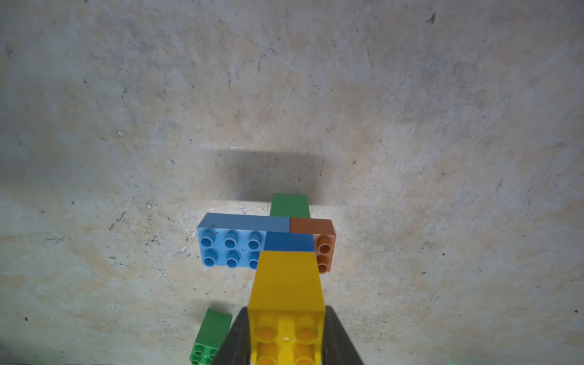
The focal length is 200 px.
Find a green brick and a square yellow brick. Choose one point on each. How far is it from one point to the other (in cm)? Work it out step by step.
Green brick: pixel (289, 204), depth ≈ 17.7 cm
Square yellow brick: pixel (286, 302), depth ≈ 8.7 cm
Gap across the image ≈ 3.4 cm
Depth gap = 17.7 - 8.7 = 9.0 cm
Straight-line distance = √(gap across the image² + depth gap²) = √(3.4² + 9.0²) = 9.6 cm
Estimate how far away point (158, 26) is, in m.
0.146
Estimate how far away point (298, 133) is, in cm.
17.2
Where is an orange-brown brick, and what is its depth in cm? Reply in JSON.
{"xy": [317, 227], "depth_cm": 14.6}
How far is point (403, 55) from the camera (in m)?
0.151
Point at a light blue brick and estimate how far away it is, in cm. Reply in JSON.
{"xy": [232, 234], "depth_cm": 14.0}
